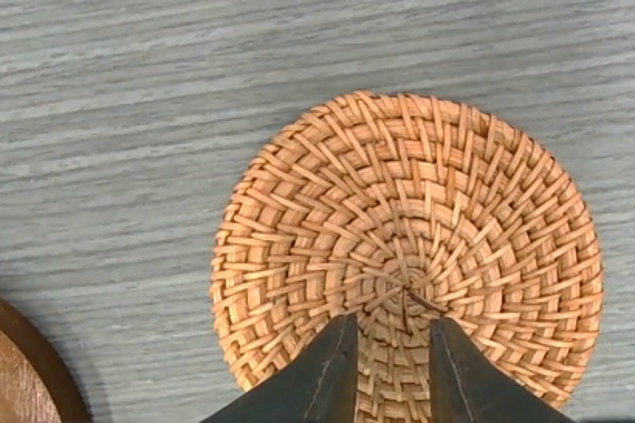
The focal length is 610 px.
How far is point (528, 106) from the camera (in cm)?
15.2
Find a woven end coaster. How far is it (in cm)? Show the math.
Position in the image: (406, 209)
Endpoints: (251, 165), (568, 393)
Apparent span = √((568 - 251)² + (393 - 165)²) = 390 px
True span ≈ 9.6 cm
Depth = focal length × true span / apparent span = 610 × 9.6 / 390 = 15.0 cm
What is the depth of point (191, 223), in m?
0.155
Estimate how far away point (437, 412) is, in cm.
11.6
